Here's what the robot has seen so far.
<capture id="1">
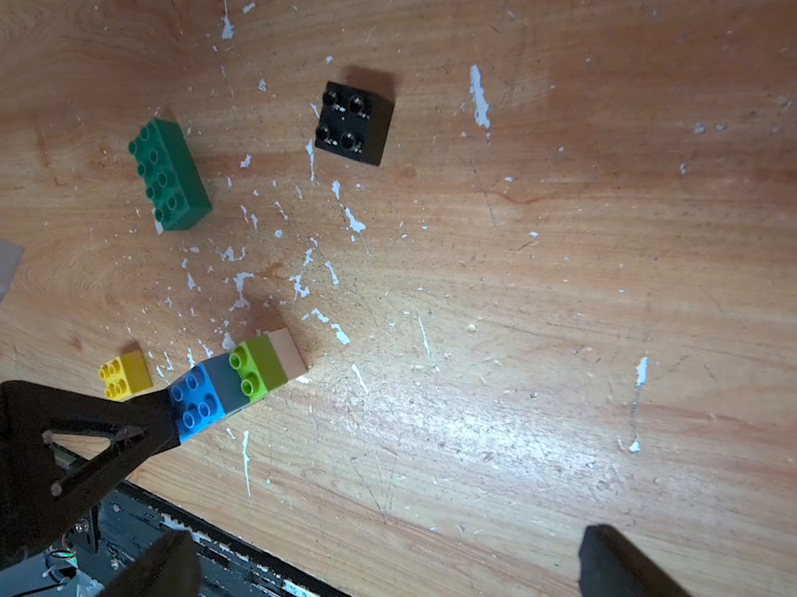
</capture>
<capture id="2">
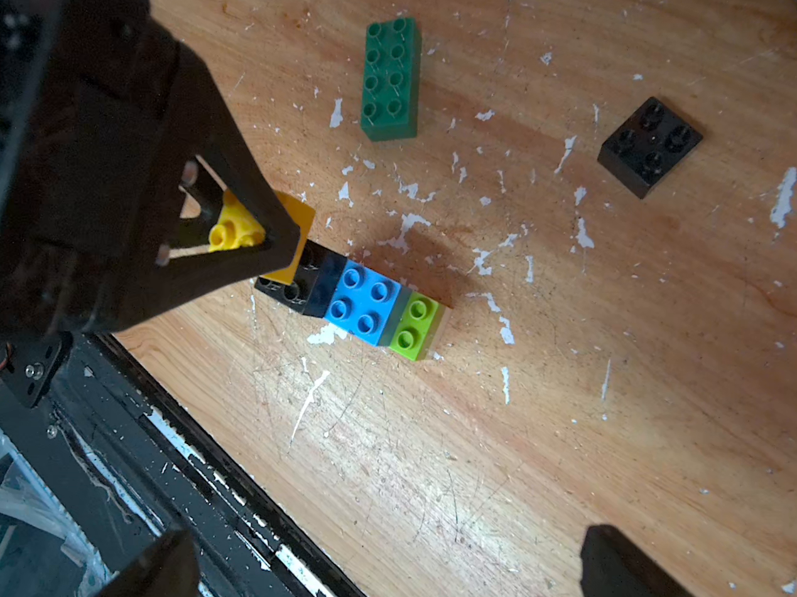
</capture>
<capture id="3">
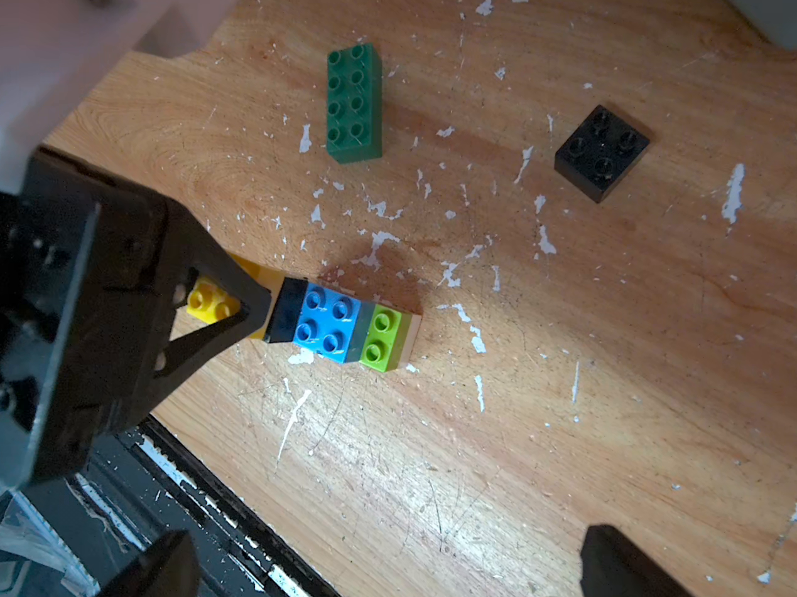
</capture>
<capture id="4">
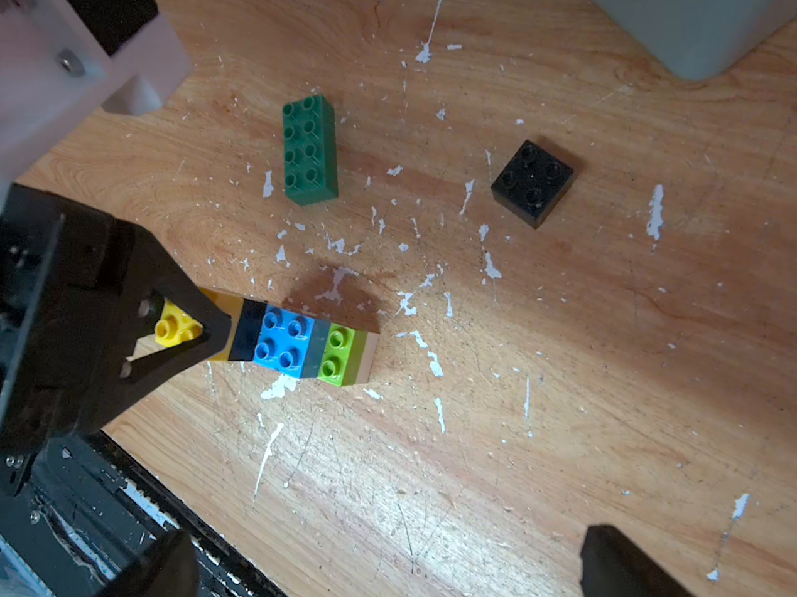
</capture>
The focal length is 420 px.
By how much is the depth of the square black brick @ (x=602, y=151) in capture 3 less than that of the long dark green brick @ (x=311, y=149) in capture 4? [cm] 7.0
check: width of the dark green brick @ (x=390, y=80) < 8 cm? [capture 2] Yes.
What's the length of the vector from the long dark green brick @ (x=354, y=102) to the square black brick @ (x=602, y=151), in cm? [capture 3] 14.8
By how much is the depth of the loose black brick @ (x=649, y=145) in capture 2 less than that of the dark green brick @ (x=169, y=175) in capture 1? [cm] 7.2
